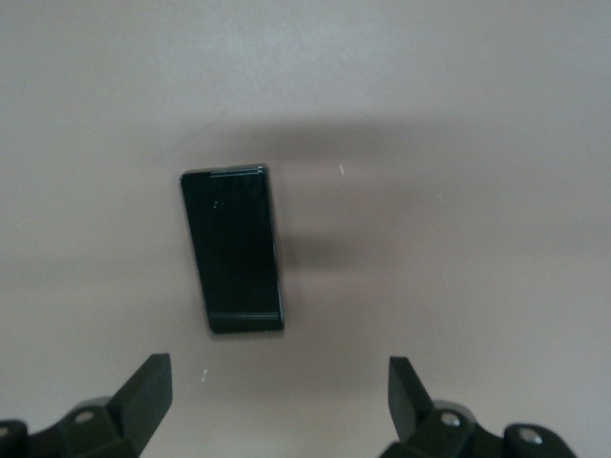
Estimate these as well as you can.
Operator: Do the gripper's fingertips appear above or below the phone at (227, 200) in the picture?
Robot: In the picture, the gripper's fingertips are below the phone at (227, 200).
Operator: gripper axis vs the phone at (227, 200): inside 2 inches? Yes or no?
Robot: No
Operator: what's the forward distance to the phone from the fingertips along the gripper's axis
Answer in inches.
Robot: The approach depth from the fingertips to the phone is about 6 inches.
